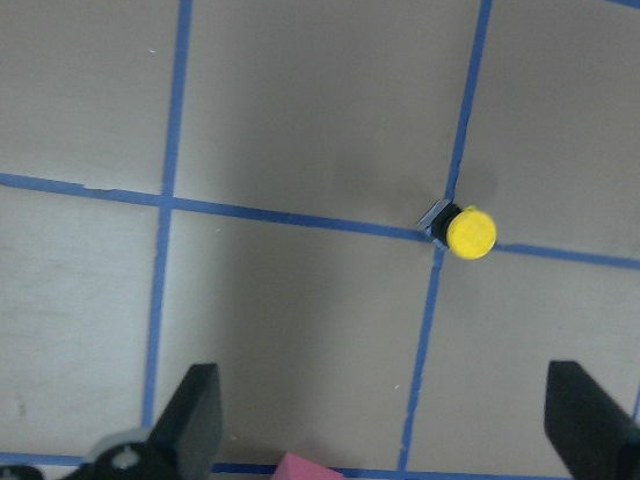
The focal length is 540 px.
Depth to the spot at (628, 164), please. Reply in plain English.
=> The distance between the lens and the spot at (628, 164) is 495 mm.
Can you tell how far the spot at (526, 137) is from the camera? Reply in plain English.
=> Measured from the camera, the spot at (526, 137) is 478 mm away.
How much distance separates the camera from the spot at (126, 379)? Reply in plain English.
=> In camera coordinates, the spot at (126, 379) has a depth of 472 mm.
If I drew a straight line from the spot at (126, 379) to the spot at (101, 125), how long would it be? Reply in plain English.
=> Measured in 3D, the distance from the spot at (126, 379) to the spot at (101, 125) is 213 mm.
What's the depth to the spot at (101, 125)? Reply in plain English.
=> The z-distance from the camera to the spot at (101, 125) is 433 mm.
